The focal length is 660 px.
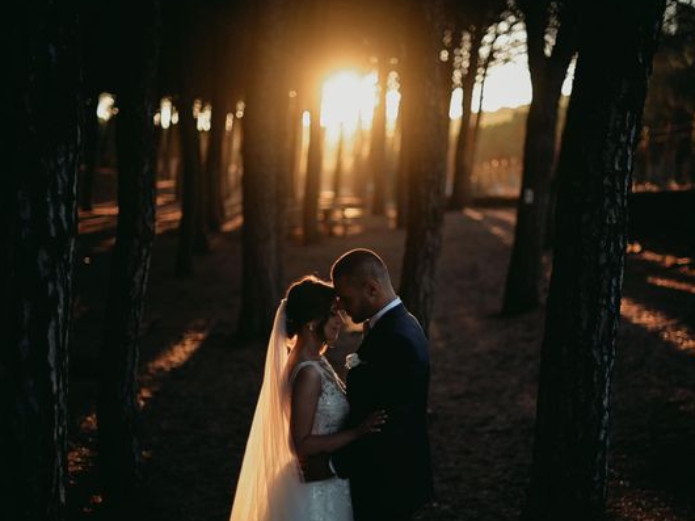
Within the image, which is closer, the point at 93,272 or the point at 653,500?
the point at 653,500

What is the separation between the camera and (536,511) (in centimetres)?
431

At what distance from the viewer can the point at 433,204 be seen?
28.2ft

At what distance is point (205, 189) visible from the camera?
26990mm

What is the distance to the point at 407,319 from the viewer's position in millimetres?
3838

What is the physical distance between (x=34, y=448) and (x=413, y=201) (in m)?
6.28

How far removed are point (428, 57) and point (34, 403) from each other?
6693 mm

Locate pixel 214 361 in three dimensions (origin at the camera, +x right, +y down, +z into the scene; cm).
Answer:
(-236, 180, 1178)

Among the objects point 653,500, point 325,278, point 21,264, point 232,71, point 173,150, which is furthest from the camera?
point 173,150

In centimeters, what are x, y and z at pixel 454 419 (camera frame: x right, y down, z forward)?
(151, 224, 919)

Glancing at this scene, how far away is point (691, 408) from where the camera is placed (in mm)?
7675

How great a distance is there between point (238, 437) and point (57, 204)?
241 inches

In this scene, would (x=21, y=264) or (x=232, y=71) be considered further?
(x=232, y=71)

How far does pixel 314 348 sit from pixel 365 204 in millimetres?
38264

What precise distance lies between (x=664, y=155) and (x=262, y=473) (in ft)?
72.8

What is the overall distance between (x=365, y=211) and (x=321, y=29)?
56.1 ft

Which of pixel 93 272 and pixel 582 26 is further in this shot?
pixel 93 272

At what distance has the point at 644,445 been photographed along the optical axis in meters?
7.19

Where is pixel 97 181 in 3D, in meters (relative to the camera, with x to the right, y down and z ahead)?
(-18.90, -5.94, 50.89)

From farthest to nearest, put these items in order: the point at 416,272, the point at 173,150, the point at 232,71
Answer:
the point at 173,150 → the point at 232,71 → the point at 416,272

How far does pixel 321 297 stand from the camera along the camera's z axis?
4051 millimetres

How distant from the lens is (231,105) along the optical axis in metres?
36.0

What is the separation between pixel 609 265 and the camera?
3.96m
